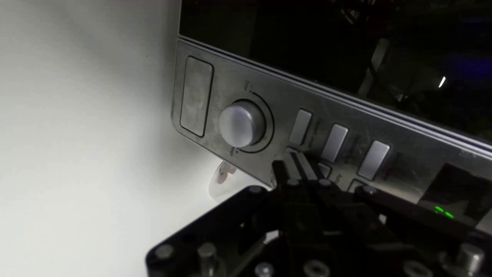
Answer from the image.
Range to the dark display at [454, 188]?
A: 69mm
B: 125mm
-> B
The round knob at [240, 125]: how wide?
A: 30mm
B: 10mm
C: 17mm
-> A
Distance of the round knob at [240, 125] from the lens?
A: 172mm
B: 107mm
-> A
